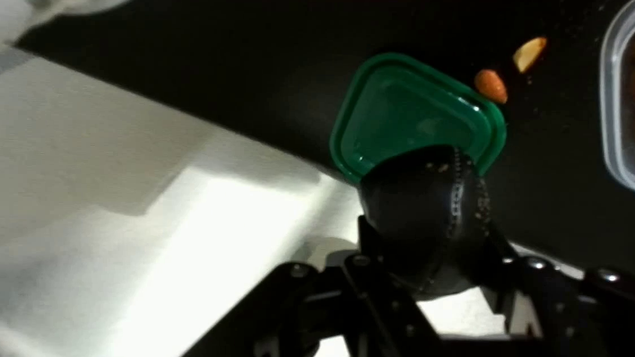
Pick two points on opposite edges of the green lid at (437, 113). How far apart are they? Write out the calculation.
Actual size ≈ 9.2 cm
Edge pixels: (337, 120), (499, 109)
Size in the image = √((499 − 337)² + (120 − 109)²) = 162 px
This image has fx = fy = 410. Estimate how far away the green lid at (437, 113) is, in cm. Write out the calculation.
Depth = focal length × actual size ÷ size in the image = 410 × 9.2 ÷ 162 = 23.3 cm
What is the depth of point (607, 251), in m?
0.249
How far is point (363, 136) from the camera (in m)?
0.255
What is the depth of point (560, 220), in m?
0.248
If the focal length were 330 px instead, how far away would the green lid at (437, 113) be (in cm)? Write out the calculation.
Depth = focal length × actual size ÷ size in the image = 330 × 9.2 ÷ 162 = 18.7 cm
